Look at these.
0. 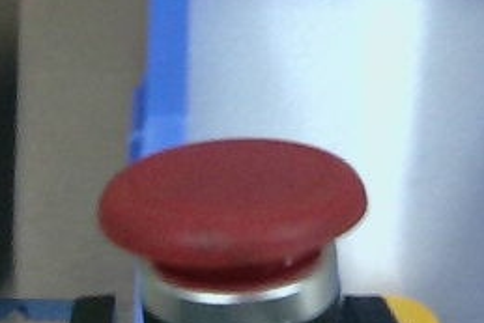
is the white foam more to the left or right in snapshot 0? right
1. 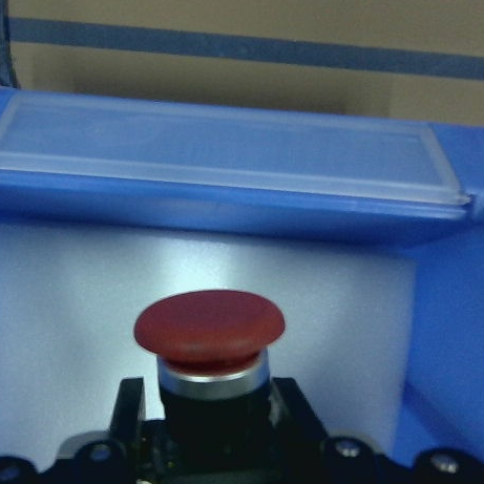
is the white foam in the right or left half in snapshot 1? left
